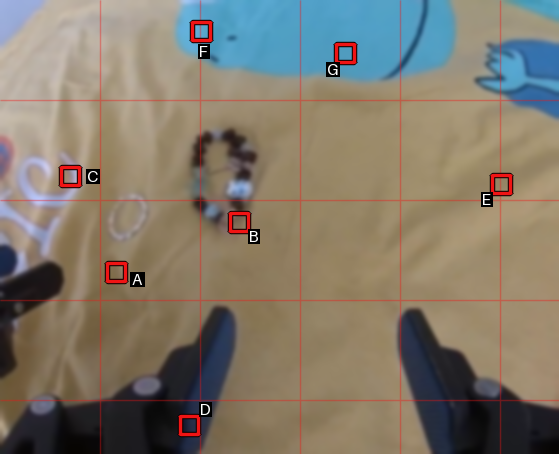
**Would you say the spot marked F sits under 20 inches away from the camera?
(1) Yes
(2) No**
1

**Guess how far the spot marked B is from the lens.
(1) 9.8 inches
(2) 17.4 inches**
1

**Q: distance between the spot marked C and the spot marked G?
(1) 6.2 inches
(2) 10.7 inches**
2

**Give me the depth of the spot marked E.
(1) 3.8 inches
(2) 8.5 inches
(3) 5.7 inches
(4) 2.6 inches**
2

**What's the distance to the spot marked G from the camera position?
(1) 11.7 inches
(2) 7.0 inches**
1

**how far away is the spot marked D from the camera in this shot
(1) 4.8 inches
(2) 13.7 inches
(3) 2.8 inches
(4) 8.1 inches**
3

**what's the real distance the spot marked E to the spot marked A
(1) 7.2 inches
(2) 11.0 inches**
2

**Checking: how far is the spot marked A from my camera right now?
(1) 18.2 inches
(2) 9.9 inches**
2

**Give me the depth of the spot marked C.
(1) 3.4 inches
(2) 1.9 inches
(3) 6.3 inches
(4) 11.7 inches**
4

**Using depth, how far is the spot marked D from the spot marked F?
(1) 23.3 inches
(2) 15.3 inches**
2

